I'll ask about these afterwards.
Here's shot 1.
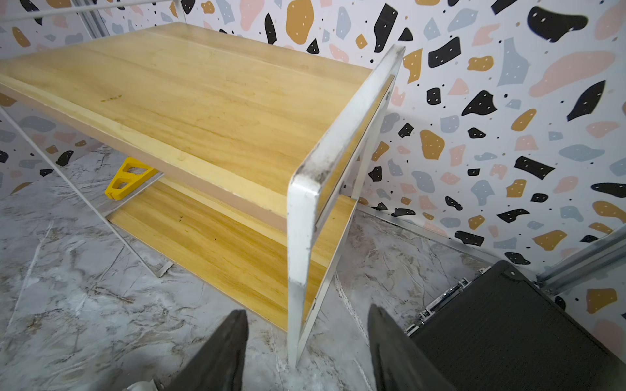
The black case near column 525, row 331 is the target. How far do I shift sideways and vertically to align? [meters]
Move 0.324m right and 0.230m down.
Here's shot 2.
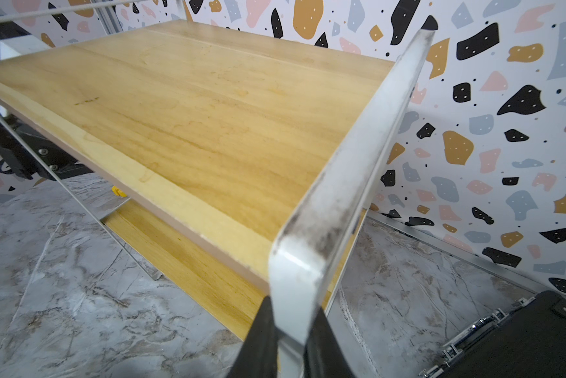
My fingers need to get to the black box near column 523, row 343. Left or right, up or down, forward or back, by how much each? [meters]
The move is 0.301m right, 0.214m down and 0.106m forward.
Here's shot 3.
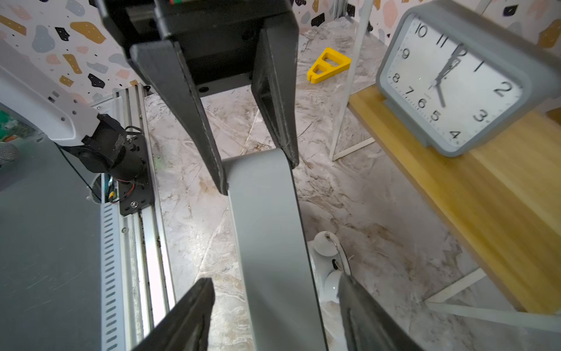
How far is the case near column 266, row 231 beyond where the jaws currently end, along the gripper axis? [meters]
Roughly 0.028m.
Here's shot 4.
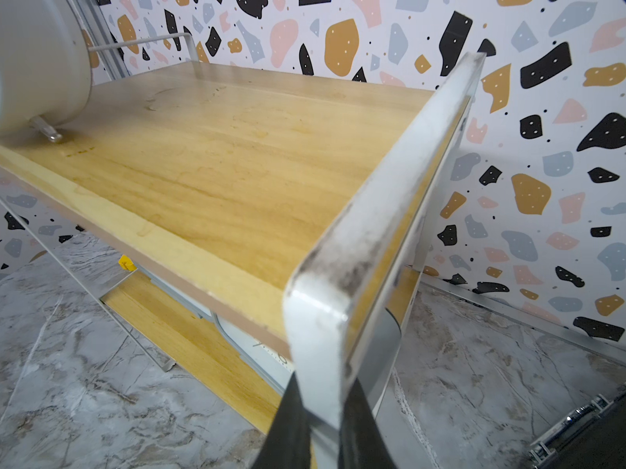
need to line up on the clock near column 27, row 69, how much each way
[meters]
About 0.143m left and 0.097m up.
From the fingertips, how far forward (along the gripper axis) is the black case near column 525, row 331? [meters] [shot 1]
Looks like 0.147m.
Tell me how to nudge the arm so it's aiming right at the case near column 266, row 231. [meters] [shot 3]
Shift it 0.007m left and 0.008m up.
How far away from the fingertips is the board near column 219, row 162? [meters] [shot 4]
I'd put it at 0.102m.
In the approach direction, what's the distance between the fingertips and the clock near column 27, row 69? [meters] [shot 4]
It's 0.080m.
